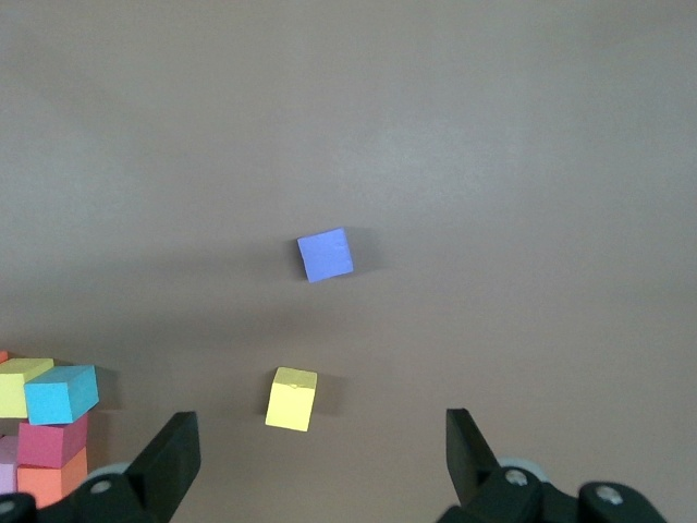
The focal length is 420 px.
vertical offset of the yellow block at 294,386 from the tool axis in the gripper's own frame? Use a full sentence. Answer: For the arm to point straight at the yellow block at 294,386, its up/down shift in the gripper's own frame is 15.3 centimeters down.
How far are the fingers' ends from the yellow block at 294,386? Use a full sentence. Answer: The yellow block at 294,386 lies roughly 42.5 centimeters from the fingertips.
